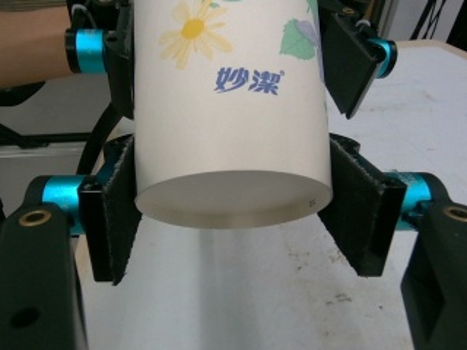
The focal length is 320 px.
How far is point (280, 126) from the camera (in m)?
0.08
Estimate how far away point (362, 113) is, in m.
0.36
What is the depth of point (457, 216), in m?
0.07
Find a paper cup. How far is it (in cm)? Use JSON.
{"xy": [231, 115], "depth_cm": 7.4}
